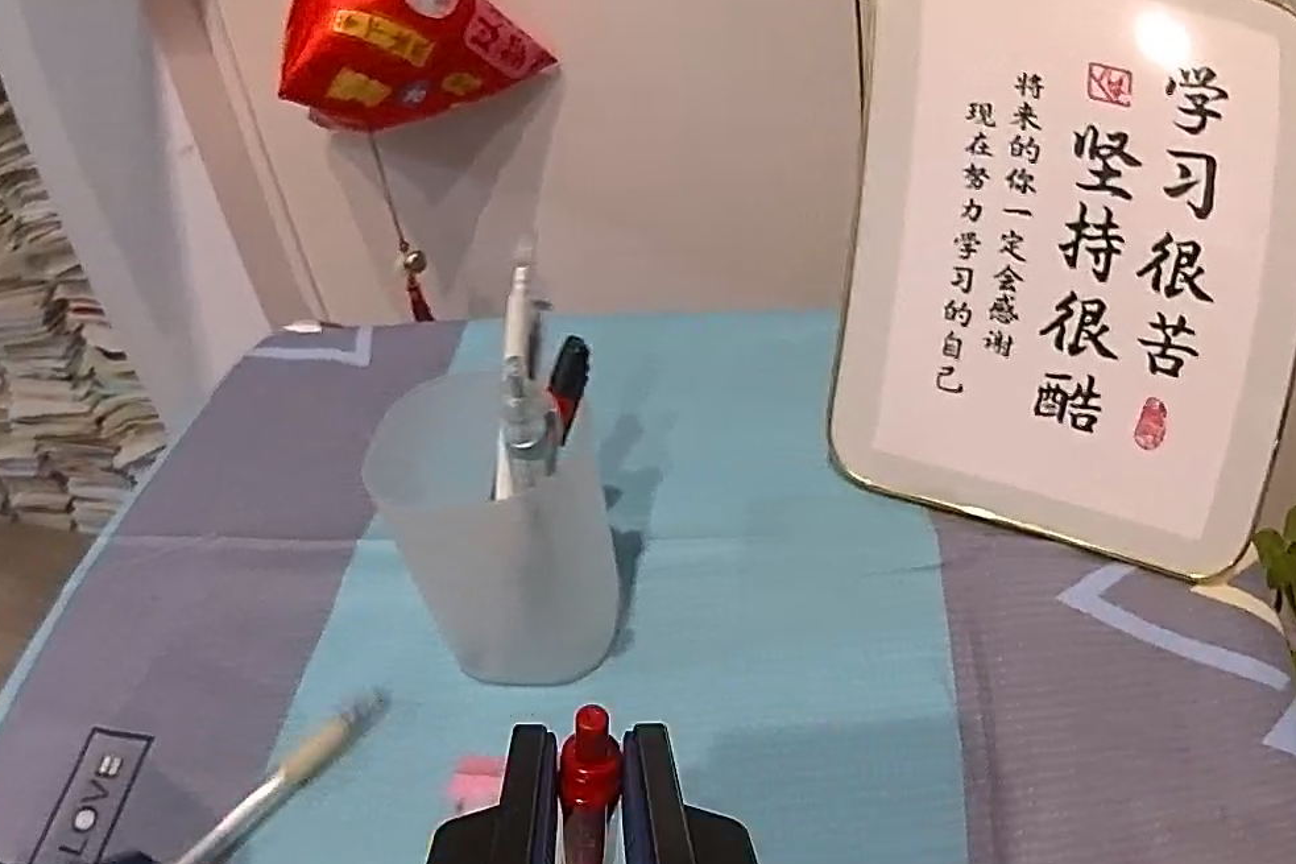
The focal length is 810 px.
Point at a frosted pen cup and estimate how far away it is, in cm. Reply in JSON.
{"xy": [517, 581], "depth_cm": 25.4}
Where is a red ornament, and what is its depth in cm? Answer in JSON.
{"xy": [393, 38], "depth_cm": 44.4}
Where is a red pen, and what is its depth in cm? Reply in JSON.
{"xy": [591, 759], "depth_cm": 11.4}
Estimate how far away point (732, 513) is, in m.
0.339
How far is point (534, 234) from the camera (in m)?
0.663
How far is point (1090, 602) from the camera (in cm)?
27.3
